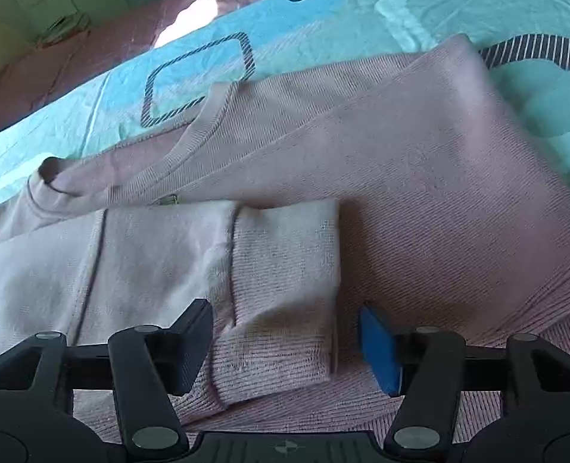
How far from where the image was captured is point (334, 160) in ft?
0.782

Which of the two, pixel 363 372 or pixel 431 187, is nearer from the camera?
pixel 363 372

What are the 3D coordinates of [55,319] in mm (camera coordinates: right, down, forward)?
(-131, 52, 227)

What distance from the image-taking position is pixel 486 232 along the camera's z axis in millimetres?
176

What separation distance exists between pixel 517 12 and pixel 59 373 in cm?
34.4

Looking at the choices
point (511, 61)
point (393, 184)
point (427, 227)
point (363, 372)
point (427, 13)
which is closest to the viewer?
point (363, 372)

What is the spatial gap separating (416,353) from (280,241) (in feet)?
0.401

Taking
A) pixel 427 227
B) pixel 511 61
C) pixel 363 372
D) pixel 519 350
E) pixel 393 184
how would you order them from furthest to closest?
pixel 511 61, pixel 393 184, pixel 427 227, pixel 363 372, pixel 519 350

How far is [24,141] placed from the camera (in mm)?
443

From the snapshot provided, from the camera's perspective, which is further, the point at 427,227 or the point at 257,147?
the point at 257,147

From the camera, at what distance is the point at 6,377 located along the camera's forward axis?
71 millimetres

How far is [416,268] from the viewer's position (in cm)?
18.1

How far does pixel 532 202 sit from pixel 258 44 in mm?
284

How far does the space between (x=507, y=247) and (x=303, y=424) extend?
10.8 cm

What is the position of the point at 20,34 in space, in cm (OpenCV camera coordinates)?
(-146.4, -105.7, 195.6)

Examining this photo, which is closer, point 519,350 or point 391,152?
point 519,350

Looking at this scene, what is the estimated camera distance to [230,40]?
0.400m

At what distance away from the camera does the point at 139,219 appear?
0.257 m

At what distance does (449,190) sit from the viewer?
19.8 cm

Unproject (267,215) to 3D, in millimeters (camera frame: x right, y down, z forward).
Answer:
(-9, -8, 223)

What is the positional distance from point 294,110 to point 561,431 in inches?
10.06

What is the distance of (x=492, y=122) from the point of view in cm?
20.2

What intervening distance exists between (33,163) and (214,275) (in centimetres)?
30.0
